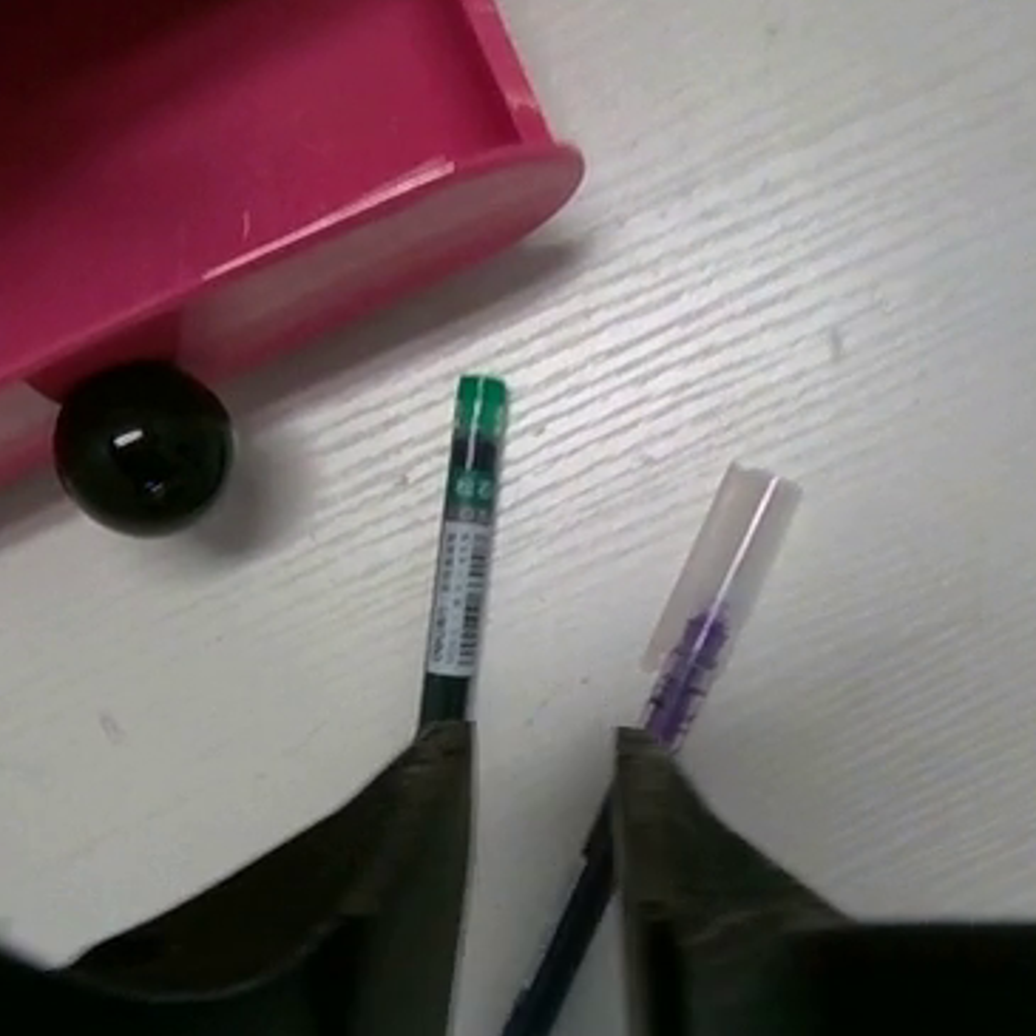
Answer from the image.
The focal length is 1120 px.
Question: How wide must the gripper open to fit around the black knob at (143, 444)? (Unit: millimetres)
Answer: roughly 28 mm

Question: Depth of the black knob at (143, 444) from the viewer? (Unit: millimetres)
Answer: roughly 188 mm

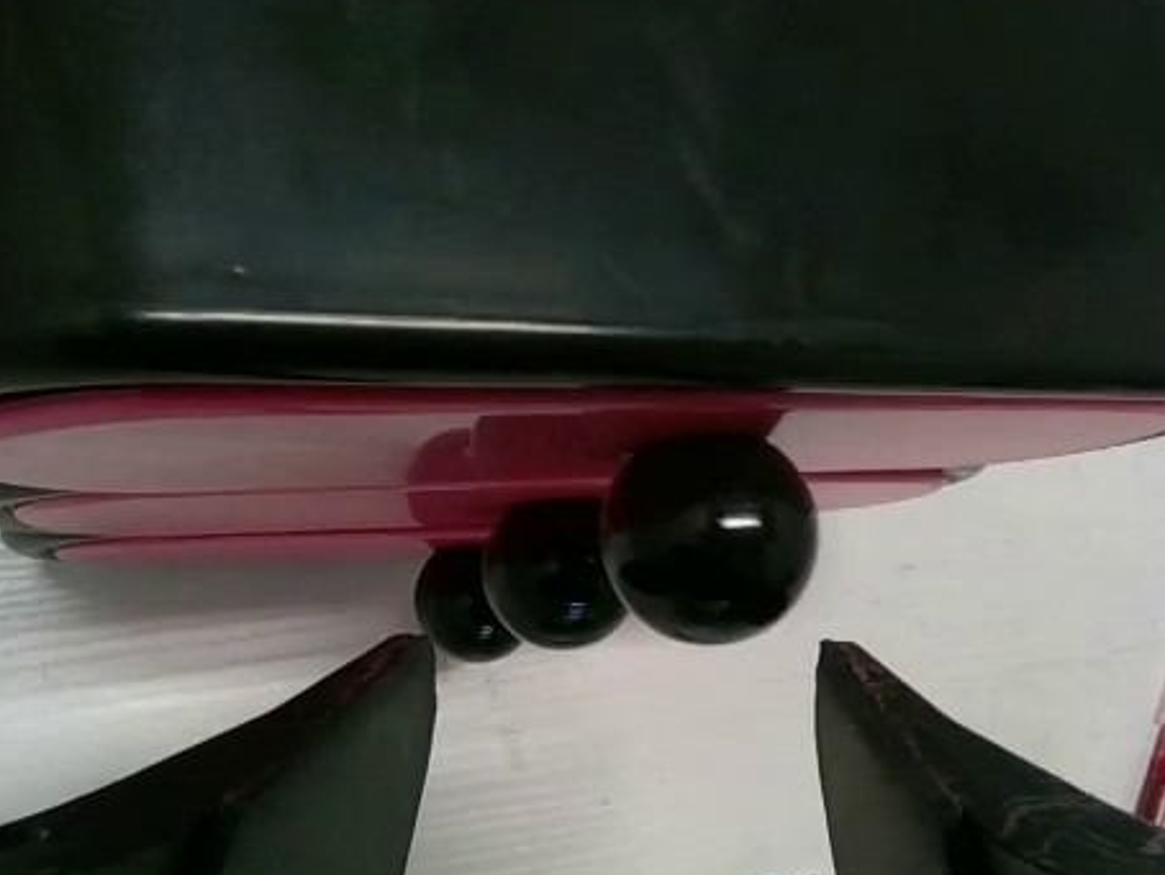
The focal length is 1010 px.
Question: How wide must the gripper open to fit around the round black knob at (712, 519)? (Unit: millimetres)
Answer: roughly 29 mm

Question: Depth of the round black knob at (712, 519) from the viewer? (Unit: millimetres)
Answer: roughly 129 mm

